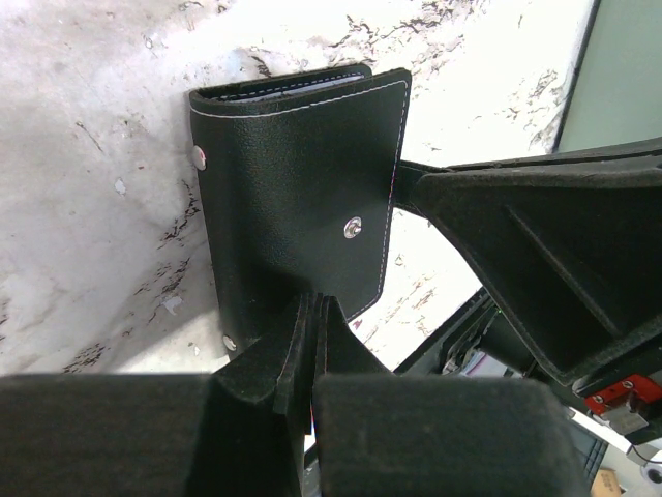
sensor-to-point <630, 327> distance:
4.1 inches.
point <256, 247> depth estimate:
4.8 inches.
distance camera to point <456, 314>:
16.0 inches.
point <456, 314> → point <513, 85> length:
8.8 inches.
